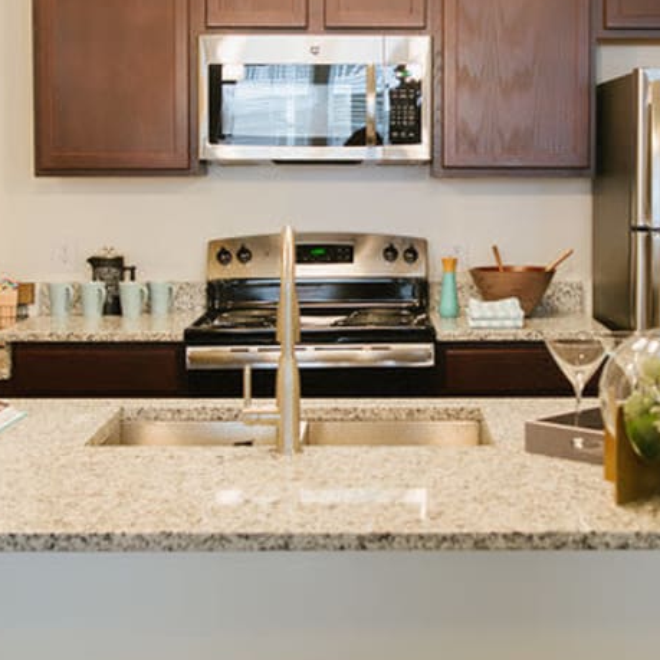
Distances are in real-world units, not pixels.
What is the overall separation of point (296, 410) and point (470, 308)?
1.92 meters

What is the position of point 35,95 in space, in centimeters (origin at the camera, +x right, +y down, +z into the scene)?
(-91, -73, 442)

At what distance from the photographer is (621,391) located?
204 cm

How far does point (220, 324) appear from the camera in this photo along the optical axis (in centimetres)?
436

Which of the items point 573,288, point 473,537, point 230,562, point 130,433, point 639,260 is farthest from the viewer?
point 573,288

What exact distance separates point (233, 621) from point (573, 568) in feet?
1.75

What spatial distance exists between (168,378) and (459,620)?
7.09ft

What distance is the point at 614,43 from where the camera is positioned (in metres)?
4.60

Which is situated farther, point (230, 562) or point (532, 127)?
point (532, 127)

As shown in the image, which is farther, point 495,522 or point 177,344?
point 177,344

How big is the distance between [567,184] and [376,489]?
278 centimetres

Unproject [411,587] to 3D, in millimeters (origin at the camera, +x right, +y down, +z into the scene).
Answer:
(128, 398, 2222)

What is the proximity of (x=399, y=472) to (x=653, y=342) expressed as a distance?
46cm

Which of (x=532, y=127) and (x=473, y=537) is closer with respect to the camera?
(x=473, y=537)

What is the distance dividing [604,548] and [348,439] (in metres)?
1.03

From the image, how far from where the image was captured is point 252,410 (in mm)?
2595

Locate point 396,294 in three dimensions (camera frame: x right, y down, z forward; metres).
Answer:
(0.22, -0.12, 4.72)

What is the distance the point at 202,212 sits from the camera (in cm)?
481

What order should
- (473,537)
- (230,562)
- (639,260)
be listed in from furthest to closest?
1. (639,260)
2. (230,562)
3. (473,537)

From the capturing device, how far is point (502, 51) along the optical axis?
437cm

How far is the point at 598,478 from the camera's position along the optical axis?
2198 mm

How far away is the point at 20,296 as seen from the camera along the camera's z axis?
475cm

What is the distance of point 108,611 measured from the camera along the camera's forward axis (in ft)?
7.40
